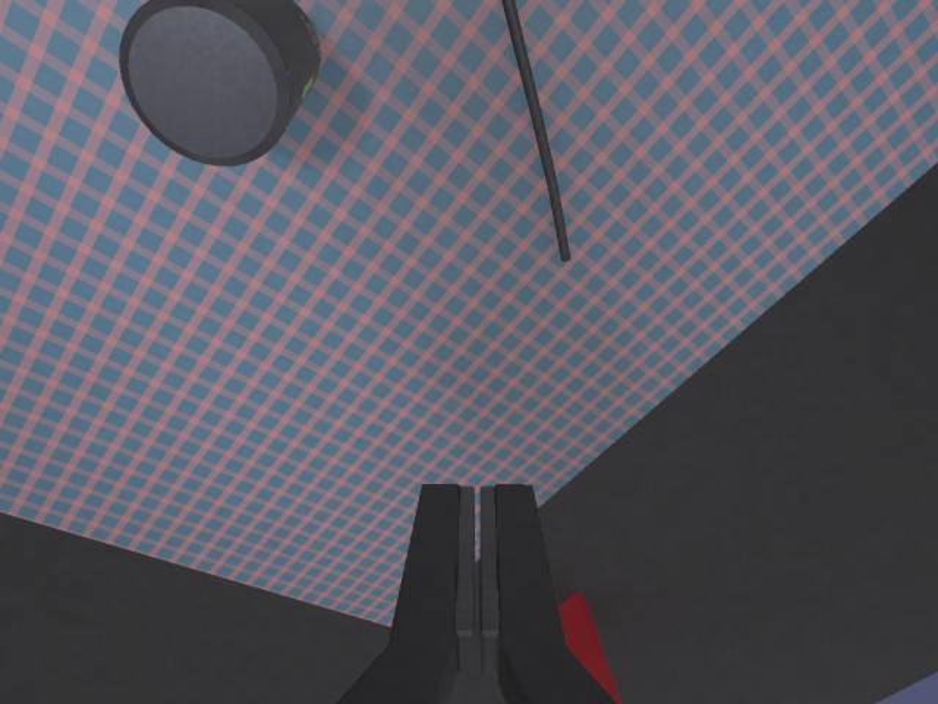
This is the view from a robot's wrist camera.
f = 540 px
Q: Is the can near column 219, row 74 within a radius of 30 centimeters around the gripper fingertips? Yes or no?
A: Yes.
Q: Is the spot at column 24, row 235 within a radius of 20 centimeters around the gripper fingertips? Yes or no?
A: No.
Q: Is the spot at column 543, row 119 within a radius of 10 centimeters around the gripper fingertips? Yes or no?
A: No.
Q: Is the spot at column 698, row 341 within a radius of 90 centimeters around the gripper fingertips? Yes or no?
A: Yes.
